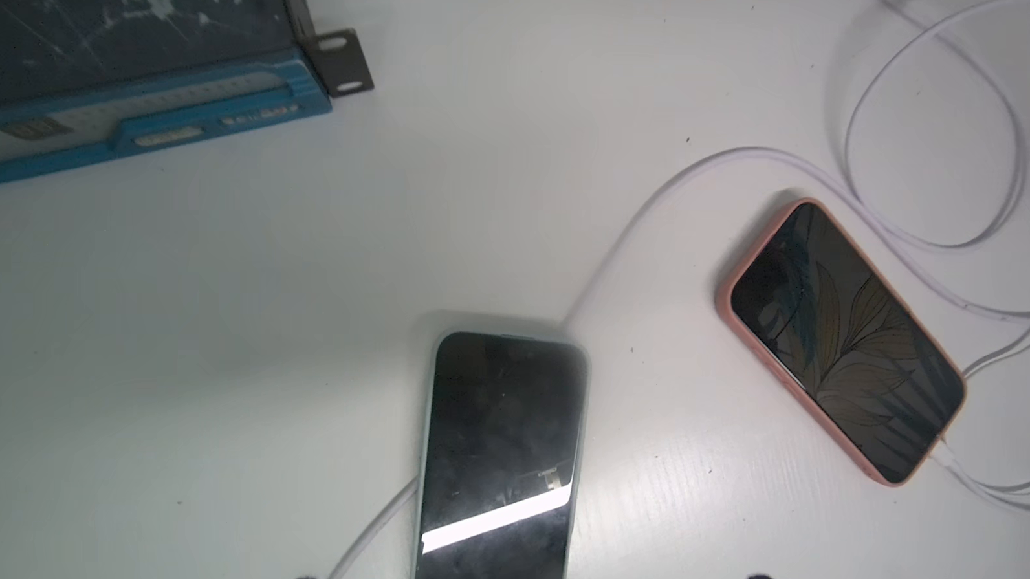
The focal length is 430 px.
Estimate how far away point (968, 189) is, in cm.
24.8
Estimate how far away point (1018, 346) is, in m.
0.258
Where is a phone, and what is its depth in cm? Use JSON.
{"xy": [808, 305], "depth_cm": 22.3}
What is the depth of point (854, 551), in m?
0.245
